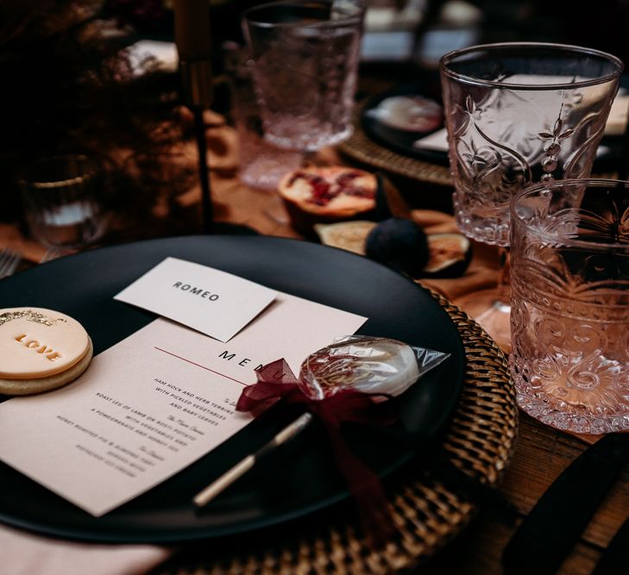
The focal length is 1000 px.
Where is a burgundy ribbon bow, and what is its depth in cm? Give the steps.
Position in the image: (332, 421)
Edges: (272, 362), (393, 529)
Size in the image = sqrt((393 - 272)**2 + (529 - 362)**2) = 206 px
True size ~ 10.0 cm
Depth = focal length * true size / size in the image = 1000 * 10.0 / 206 = 48.5 cm
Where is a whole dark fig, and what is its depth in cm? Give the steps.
Position in the image: (399, 246)
Edges: (370, 231), (427, 260)
Size in the image = sqrt((427 - 370)**2 + (260 - 231)**2) = 64 px
True size ~ 4.3 cm
Depth = focal length * true size / size in the image = 1000 * 4.3 / 64 = 67.2 cm
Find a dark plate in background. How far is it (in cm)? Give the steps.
Position in the image: (437, 157)
Edges: (360, 118), (619, 154)
Size in the image = sqrt((619 - 360)**2 + (154 - 118)**2) = 261 px
True size ~ 20.9 cm
Depth = focal length * true size / size in the image = 1000 * 20.9 / 261 = 80.1 cm
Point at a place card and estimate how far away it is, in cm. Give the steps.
Position in the image: (198, 297)
Edges: (126, 287), (264, 308)
Size in the image = sqrt((264 - 126)**2 + (308 - 287)**2) = 140 px
True size ~ 8.1 cm
Depth = focal length * true size / size in the image = 1000 * 8.1 / 140 = 57.9 cm
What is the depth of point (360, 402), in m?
0.485
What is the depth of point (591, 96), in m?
0.549
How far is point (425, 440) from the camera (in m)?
0.464
